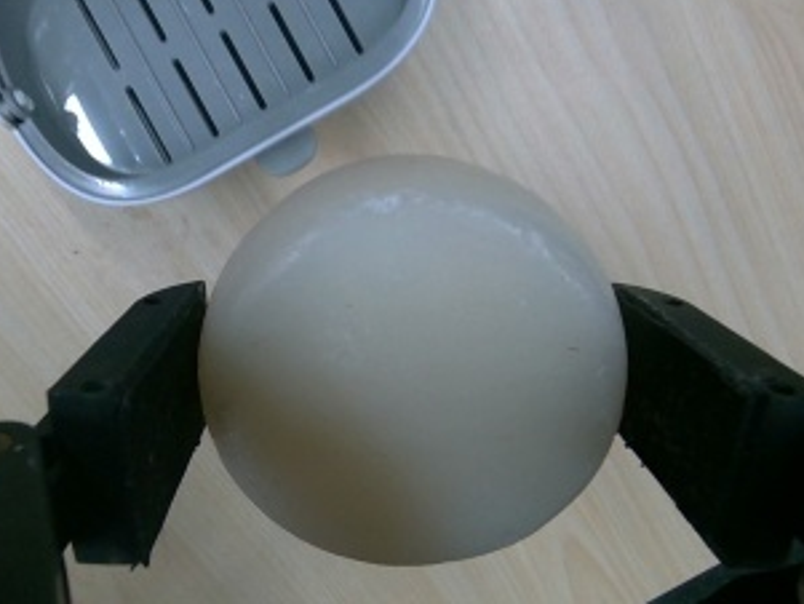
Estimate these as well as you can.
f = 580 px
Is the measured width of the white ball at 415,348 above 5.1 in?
No
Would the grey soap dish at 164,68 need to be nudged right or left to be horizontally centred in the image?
Right
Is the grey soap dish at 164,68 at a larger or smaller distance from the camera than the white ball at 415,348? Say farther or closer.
Farther
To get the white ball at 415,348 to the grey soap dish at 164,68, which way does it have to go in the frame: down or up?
Up
